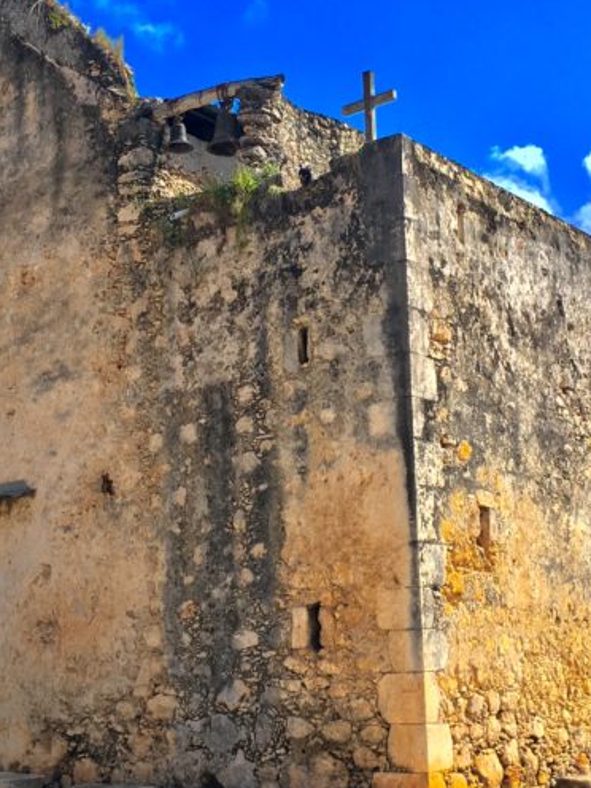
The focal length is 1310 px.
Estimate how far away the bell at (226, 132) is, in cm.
987.5
